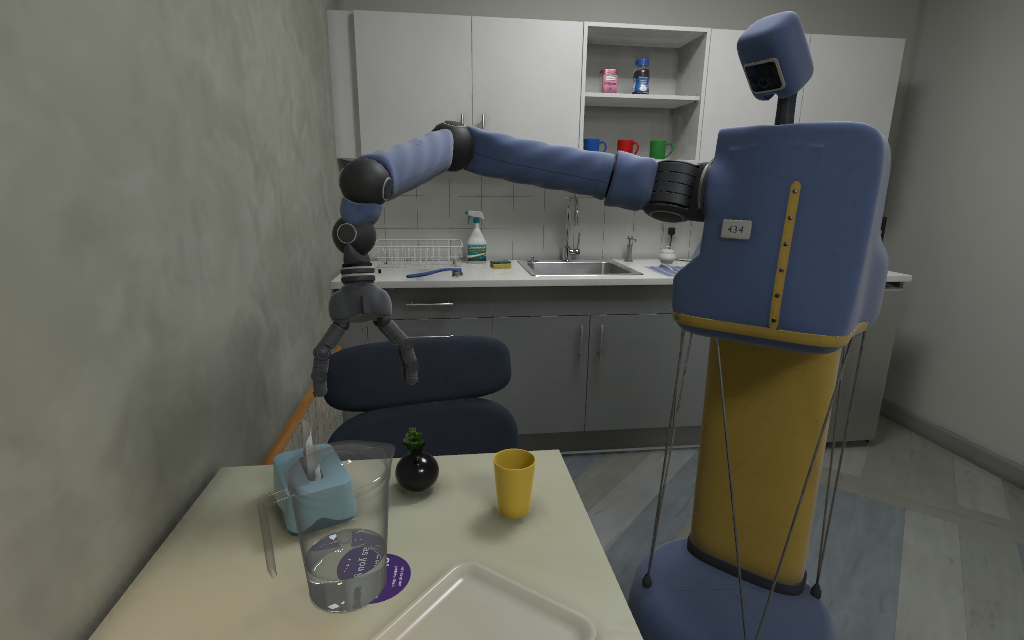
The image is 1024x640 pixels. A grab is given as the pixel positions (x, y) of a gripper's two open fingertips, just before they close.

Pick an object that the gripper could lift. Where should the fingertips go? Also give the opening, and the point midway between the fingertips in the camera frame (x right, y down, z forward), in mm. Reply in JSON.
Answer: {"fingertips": [[488, 482], [537, 485]], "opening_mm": 83, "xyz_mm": [2, 279, 902]}

